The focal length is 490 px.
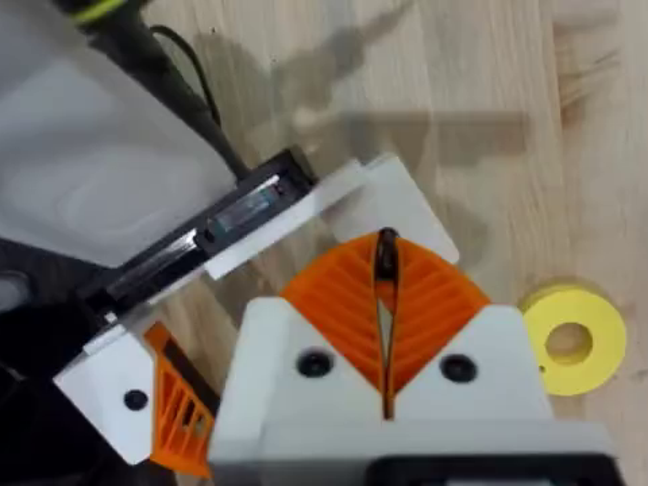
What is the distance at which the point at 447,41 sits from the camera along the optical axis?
345 mm

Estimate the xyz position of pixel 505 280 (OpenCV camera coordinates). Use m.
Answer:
(0.144, 0.029, 0.380)

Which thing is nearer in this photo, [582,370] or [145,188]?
[145,188]

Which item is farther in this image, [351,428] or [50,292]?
[50,292]

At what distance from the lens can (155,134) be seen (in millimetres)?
152

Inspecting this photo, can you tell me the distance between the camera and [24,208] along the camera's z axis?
142mm

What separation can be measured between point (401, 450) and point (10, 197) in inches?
4.61

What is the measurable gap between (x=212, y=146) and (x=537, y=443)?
0.485 feet

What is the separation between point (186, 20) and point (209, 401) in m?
0.270

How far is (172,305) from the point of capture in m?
0.415

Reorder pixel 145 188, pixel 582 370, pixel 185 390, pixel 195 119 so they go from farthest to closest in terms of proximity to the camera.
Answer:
pixel 582 370, pixel 185 390, pixel 195 119, pixel 145 188

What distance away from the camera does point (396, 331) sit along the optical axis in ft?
0.504

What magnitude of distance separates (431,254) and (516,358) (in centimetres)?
5.5

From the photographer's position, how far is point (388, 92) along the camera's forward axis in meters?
0.358

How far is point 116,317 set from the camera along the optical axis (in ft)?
0.720

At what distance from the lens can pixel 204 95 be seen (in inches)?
14.61

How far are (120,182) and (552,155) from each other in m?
0.310

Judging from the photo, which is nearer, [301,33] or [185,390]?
[185,390]

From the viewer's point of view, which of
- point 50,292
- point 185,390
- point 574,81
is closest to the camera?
point 185,390

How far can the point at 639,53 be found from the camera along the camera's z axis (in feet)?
1.094

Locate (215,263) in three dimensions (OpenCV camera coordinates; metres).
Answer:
(-0.041, 0.008, 0.195)

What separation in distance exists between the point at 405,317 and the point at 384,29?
260mm

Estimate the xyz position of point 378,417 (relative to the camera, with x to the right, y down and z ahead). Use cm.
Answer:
(1.3, 4.0, 11.2)
